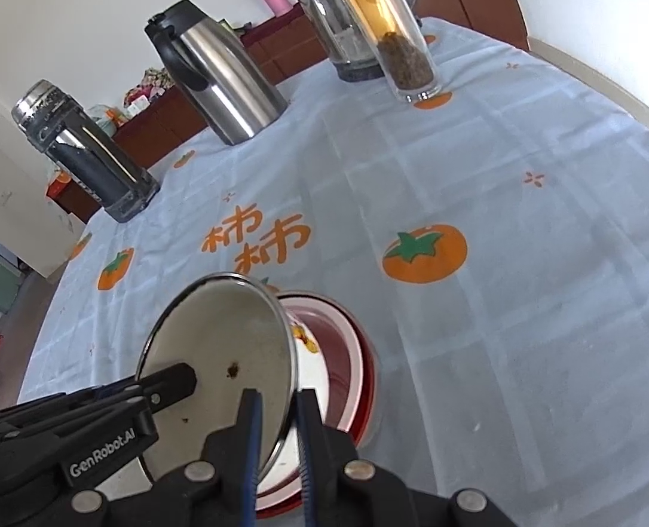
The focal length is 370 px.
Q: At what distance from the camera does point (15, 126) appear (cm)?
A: Depth: 215.0 cm.
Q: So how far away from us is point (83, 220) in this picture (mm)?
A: 2549 mm, roughly.
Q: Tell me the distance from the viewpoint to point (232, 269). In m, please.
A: Looks like 0.358 m.
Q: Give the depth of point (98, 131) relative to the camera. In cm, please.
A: Somewhere near 52.3 cm.
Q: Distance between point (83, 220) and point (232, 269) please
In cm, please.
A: Around 291.3 cm.
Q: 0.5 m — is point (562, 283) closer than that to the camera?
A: yep
